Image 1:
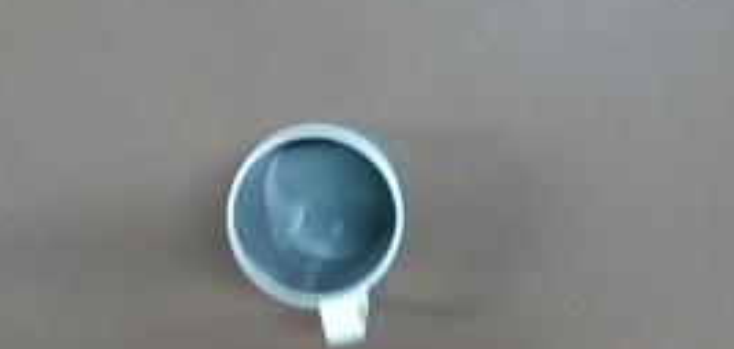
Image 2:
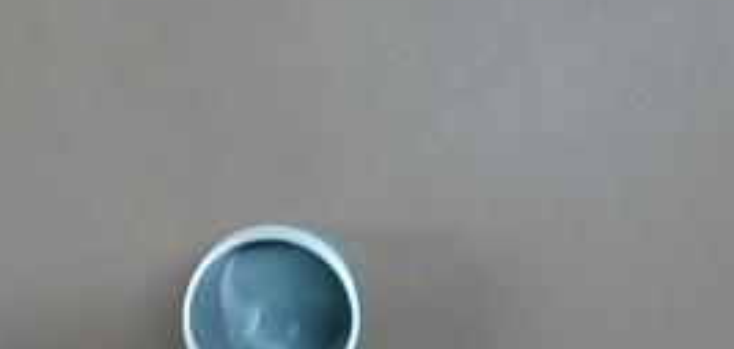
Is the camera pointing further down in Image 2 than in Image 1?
No
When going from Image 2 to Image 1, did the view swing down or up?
Down
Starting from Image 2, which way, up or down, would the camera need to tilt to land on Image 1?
Down
